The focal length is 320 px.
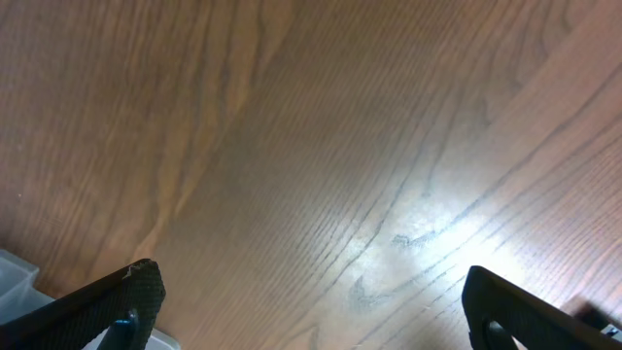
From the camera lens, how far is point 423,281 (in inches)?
12.09

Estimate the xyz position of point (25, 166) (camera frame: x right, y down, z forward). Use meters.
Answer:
(-0.261, -0.006, 0.289)

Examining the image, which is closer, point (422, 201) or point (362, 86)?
point (362, 86)

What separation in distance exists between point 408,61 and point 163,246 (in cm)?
27.9

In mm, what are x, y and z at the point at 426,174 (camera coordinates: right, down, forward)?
(103, 1, 275)

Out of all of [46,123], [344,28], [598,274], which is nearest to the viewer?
[344,28]

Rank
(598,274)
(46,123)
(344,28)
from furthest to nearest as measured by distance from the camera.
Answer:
(598,274)
(46,123)
(344,28)

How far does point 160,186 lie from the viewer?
28.8 cm

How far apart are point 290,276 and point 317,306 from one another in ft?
0.146

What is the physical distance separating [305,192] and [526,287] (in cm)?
23.5

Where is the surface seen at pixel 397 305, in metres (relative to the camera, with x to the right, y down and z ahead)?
(0.090, 0.133, 0.317)

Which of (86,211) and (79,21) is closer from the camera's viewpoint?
(79,21)

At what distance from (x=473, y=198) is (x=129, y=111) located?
1.018 ft

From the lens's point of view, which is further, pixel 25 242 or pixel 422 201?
pixel 25 242

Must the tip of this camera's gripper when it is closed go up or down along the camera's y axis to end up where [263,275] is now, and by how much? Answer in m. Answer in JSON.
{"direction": "down", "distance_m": 0.066}

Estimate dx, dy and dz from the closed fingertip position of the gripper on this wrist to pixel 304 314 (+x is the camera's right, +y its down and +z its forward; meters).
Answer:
(-0.003, 0.111, 0.230)

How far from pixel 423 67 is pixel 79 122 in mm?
295

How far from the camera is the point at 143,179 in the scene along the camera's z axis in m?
0.287

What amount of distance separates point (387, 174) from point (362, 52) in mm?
104

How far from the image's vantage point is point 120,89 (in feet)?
0.865

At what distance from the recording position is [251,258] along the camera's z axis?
307mm

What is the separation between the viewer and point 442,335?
325mm

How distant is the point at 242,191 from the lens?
0.286m

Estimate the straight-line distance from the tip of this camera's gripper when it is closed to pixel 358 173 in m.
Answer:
0.190

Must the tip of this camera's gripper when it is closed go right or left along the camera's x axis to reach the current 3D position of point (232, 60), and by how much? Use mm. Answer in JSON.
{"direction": "left", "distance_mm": 60}

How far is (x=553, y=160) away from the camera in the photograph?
267 mm

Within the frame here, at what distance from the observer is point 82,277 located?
323mm
